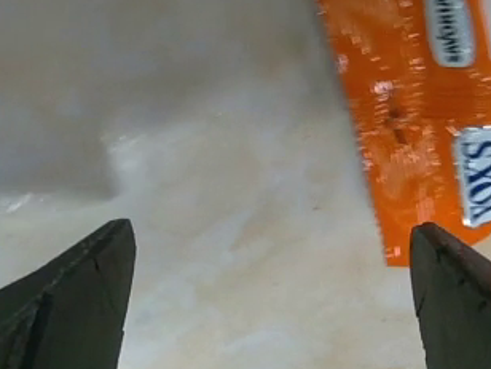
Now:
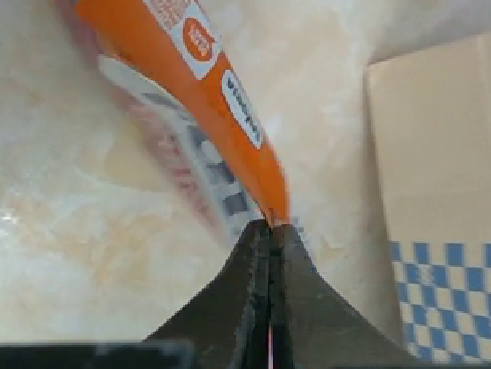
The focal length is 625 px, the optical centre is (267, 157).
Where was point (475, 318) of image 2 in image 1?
out of view
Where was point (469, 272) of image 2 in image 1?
out of view
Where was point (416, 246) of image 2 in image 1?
out of view
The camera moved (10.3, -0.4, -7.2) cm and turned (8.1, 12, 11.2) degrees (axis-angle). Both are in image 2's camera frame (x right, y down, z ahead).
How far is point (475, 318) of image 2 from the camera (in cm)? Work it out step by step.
Match in image 1: out of view, so can't triangulate
Depth ≈ 31.1 cm
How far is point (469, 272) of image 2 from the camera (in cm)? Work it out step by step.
Match in image 1: out of view, so can't triangulate
Depth ≈ 31.2 cm
